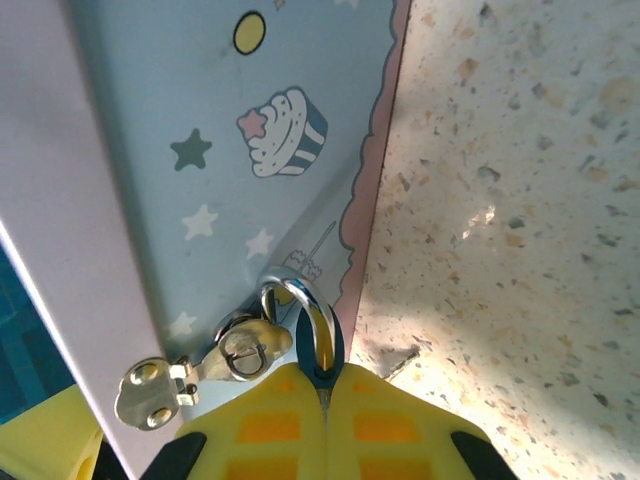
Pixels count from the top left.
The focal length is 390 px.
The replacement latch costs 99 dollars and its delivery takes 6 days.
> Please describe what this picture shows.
A yellow gripper is positioned at a shiny metal loop beside a metal latch on a pastel item decorated with stars and a cupcake, next to a speckled surface.
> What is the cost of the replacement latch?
The replacement latch costs 99 dollars.
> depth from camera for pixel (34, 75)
4.2cm.
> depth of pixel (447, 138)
7.8cm.
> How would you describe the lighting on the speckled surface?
Uneven, with bright patches and shadow
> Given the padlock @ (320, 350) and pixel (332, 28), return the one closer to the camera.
Pixel (332, 28).
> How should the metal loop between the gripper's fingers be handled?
Grip it firmly without forcing the latch
